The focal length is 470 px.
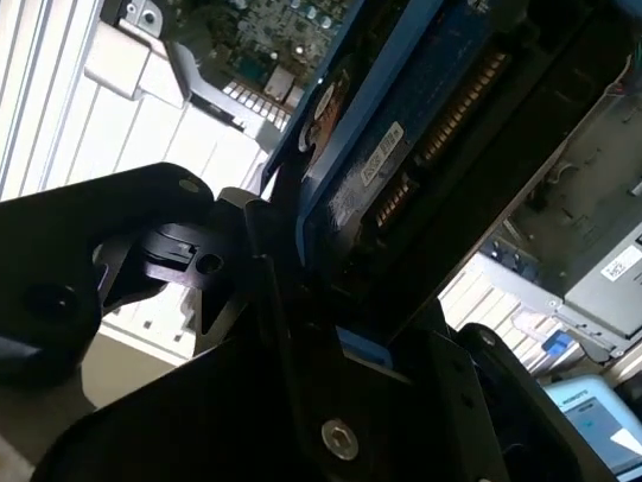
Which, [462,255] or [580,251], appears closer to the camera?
[462,255]

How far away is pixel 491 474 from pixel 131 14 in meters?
0.270

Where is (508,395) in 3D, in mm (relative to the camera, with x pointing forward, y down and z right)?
(109, 36, 43)

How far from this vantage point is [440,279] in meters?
0.101

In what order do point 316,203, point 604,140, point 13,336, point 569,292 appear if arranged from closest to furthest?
1. point 13,336
2. point 316,203
3. point 569,292
4. point 604,140

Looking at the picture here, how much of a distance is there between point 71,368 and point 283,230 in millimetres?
60

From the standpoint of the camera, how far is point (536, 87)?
3.21 inches

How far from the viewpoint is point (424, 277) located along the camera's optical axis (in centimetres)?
10.2

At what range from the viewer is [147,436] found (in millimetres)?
62

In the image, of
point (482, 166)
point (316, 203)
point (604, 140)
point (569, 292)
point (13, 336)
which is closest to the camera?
point (13, 336)

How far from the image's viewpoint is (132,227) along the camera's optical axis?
9.2 centimetres

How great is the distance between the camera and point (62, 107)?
446 millimetres

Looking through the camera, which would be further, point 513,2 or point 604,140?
point 604,140

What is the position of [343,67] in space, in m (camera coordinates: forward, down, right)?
(0.152, -0.057, 0.007)

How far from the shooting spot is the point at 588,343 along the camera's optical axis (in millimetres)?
358

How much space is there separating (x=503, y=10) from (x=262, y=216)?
0.068 meters

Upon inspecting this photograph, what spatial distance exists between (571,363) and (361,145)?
0.567m

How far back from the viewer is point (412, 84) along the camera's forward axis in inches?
4.00

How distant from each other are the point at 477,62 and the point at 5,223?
3.38 inches

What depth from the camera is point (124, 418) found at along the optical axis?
6.3 centimetres

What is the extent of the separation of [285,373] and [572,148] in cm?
40.5

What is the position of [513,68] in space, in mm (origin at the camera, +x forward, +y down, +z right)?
(82, -30, 34)

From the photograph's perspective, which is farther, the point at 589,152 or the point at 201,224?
the point at 589,152
